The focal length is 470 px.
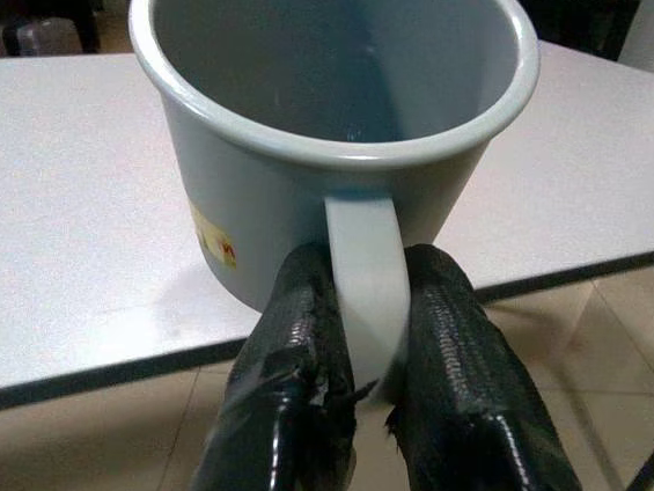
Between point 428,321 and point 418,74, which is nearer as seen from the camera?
point 428,321

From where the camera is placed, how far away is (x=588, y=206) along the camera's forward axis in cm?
39.6

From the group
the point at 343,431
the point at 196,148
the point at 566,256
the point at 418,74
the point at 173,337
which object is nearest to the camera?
the point at 343,431

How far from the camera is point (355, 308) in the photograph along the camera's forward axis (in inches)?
2.78

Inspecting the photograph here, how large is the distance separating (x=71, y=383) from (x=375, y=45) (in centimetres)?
21.2

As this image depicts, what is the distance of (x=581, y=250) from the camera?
0.34 meters

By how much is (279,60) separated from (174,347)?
0.17 meters

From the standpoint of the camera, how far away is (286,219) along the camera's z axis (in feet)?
0.30

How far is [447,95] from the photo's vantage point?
0.13 m

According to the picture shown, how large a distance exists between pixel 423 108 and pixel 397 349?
0.09m

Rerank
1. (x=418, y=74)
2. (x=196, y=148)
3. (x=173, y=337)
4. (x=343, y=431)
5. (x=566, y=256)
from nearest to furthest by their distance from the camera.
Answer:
(x=343, y=431), (x=196, y=148), (x=418, y=74), (x=173, y=337), (x=566, y=256)

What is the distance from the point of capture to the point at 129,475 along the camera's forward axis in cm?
82.0

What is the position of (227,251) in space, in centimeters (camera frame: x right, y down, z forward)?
(-2.5, 0.2, 11.9)

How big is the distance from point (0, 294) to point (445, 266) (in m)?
0.28

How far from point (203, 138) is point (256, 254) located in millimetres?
36

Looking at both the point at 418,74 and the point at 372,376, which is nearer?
the point at 372,376

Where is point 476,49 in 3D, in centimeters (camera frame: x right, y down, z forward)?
(3.7, -4.8, 11.3)

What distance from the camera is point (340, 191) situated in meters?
0.08

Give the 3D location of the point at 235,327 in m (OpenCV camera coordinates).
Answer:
(-0.050, 0.044, 0.258)

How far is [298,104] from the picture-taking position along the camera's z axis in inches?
6.07

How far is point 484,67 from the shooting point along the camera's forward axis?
110mm

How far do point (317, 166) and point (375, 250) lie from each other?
0.02 meters

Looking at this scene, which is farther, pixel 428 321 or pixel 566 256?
pixel 566 256
